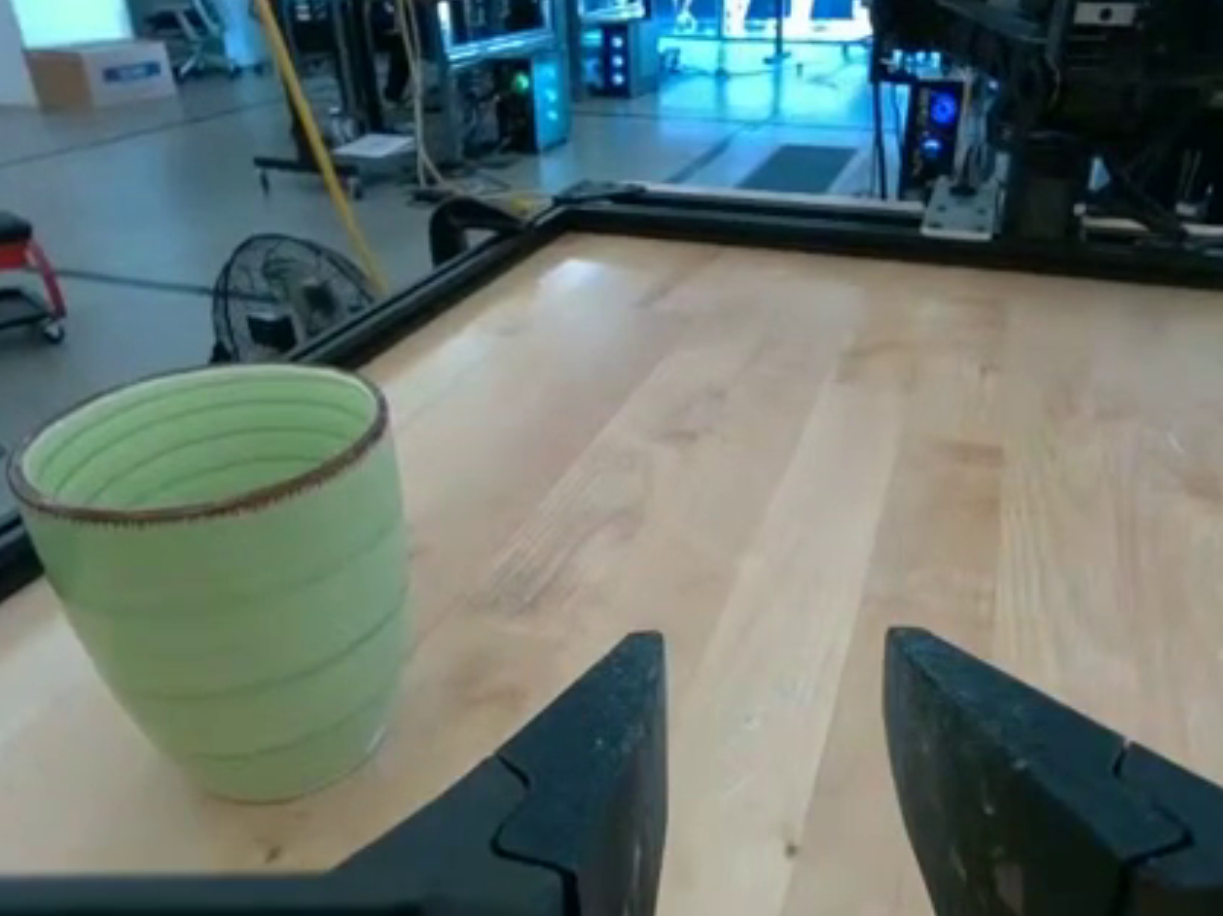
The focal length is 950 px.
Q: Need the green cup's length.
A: Around 0.121 m, longest side.
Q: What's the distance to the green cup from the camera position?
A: The depth is 0.276 m.
